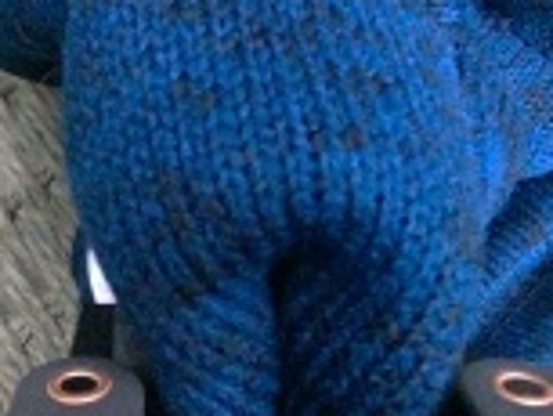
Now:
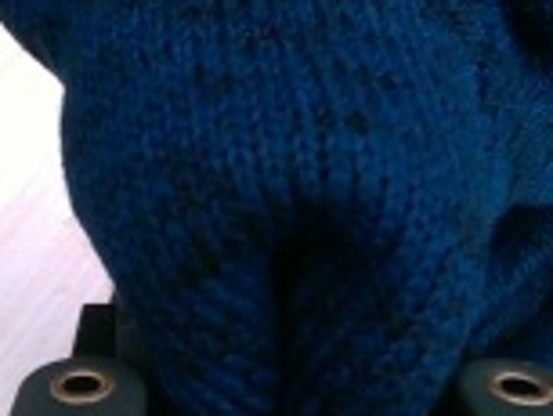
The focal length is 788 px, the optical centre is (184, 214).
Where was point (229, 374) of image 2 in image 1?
moved
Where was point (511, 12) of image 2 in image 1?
moved
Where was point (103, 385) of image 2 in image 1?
on the gripper
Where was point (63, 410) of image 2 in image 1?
on the gripper
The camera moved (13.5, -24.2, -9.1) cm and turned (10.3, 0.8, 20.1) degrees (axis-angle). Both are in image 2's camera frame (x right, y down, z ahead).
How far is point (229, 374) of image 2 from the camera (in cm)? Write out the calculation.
Same point in image 1: it moved, so can't triangulate
Depth by eye ≈ 7.5 cm
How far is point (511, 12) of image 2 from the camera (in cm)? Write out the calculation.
Same point in image 1: it moved, so can't triangulate
Depth by eye ≈ 9.7 cm
